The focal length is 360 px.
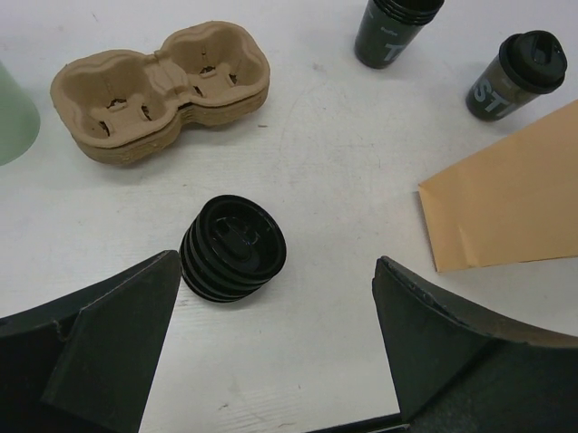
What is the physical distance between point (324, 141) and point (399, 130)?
0.371 ft

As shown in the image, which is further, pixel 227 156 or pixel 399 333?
pixel 227 156

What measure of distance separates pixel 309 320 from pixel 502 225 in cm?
21.1

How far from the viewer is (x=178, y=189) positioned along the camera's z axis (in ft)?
1.315

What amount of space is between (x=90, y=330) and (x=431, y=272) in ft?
1.345

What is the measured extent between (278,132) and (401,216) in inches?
7.38

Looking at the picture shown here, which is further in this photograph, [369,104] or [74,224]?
[369,104]

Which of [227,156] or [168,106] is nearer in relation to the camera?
[168,106]

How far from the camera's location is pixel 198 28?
1.277 ft

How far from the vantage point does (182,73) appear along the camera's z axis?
14.51 inches

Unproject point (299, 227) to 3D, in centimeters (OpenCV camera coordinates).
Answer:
(1.3, 1.3, 41.4)

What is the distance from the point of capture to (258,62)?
391 mm

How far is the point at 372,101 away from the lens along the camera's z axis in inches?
19.62

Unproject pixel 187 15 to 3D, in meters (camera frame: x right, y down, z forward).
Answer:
(-0.138, -0.274, 0.484)

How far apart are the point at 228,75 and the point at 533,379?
43.3cm

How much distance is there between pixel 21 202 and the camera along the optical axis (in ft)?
1.190

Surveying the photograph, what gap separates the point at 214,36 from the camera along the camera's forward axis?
39.9 cm

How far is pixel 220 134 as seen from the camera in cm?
43.4

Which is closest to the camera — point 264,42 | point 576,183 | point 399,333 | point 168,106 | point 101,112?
point 399,333

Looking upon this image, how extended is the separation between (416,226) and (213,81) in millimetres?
304

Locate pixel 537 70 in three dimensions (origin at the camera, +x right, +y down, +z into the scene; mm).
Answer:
(300, -177, 429)

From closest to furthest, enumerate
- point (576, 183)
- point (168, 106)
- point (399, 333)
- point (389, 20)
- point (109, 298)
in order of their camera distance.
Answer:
point (109, 298)
point (399, 333)
point (576, 183)
point (168, 106)
point (389, 20)

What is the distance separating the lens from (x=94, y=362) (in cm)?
8.6
